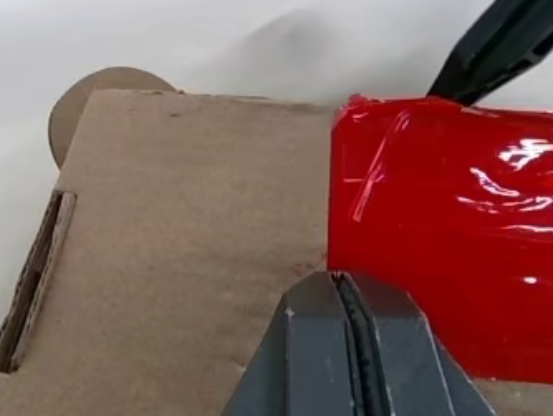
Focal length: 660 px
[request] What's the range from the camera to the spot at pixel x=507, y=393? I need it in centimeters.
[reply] approx. 9.4 cm
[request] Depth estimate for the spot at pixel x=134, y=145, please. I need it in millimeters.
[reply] approx. 128 mm
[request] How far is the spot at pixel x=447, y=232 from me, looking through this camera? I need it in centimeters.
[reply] approx. 11.1 cm
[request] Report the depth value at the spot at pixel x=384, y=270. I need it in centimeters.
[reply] approx. 10.7 cm
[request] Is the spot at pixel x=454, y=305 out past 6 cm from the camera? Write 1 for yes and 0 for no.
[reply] 1
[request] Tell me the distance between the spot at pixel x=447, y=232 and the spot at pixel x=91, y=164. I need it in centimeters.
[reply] approx. 6.7 cm
